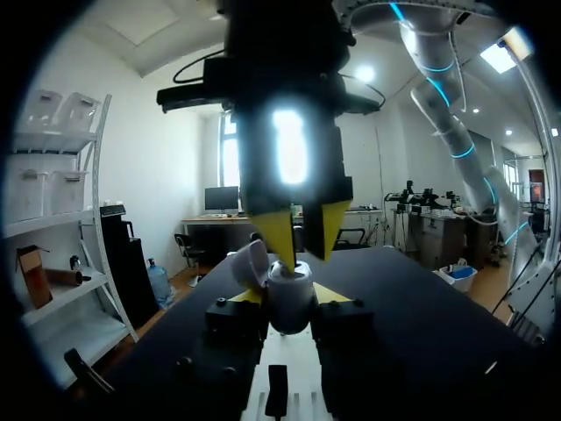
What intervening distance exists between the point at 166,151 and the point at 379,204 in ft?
10.95

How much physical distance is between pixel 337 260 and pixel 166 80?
262.6 centimetres

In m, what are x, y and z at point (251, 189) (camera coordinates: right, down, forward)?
(-0.020, -0.013, 0.095)

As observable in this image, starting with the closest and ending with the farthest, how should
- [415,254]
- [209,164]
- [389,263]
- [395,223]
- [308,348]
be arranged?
[308,348] < [389,263] < [415,254] < [395,223] < [209,164]

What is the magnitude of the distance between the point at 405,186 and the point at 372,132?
3.501 ft

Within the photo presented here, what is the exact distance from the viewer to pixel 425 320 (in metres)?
0.22

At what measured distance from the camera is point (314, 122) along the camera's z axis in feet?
0.33

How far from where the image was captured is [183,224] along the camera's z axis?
2.34 m

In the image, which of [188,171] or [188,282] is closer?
[188,282]

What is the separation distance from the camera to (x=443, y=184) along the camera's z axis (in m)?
2.38

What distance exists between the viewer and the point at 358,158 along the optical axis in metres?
2.80

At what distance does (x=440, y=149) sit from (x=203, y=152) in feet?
13.88

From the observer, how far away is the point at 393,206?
8.197ft

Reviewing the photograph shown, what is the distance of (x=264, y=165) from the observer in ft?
0.31

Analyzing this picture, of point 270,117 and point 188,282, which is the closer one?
point 270,117

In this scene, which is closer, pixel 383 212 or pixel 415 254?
pixel 415 254

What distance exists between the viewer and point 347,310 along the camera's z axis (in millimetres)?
69

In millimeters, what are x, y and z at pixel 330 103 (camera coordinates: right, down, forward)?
(26, -70, 99)

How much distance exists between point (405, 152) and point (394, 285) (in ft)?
9.56

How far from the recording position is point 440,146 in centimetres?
229.6

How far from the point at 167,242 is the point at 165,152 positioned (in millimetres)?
1176

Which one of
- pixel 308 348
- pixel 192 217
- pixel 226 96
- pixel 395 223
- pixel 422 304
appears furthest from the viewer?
pixel 192 217

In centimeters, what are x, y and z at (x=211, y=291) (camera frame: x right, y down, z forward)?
(-19.5, 19.4, 40.8)
